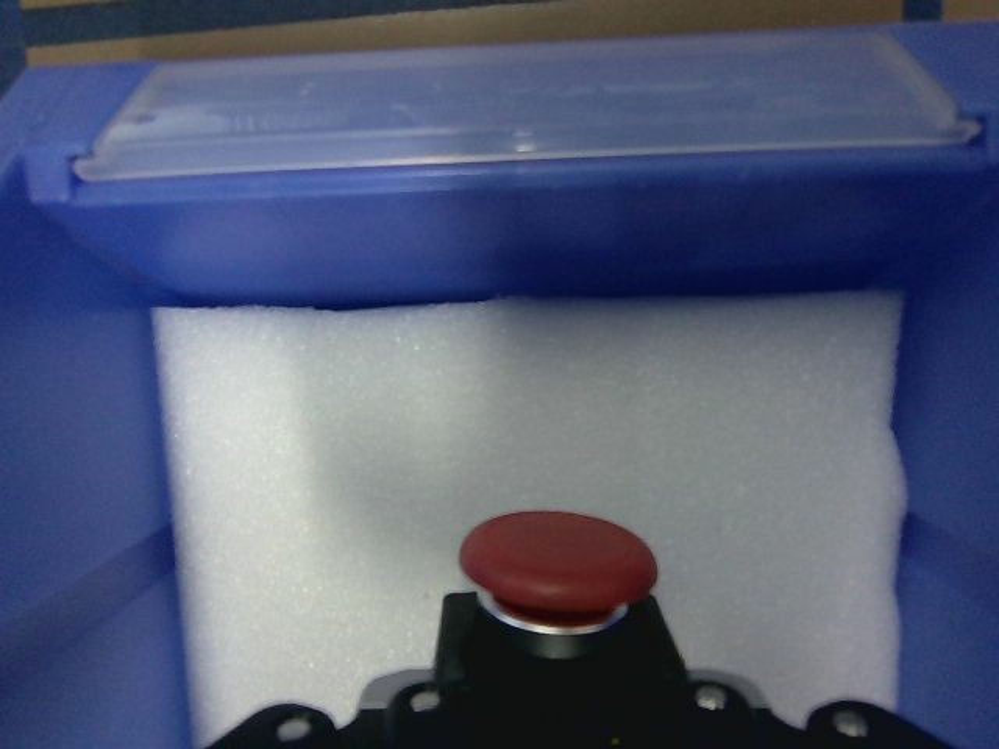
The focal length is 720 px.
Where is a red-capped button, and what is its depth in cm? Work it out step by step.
Position in the image: (553, 568)
Edges: (464, 568), (656, 568)
Span in pixels = 656 - 464 = 192 px
True span ~ 3.7 cm
Depth = focal length * true span / span in pixels = 720 * 3.7 / 192 = 13.9 cm
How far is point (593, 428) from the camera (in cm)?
20.6
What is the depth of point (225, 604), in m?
0.22
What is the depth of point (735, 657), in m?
0.22
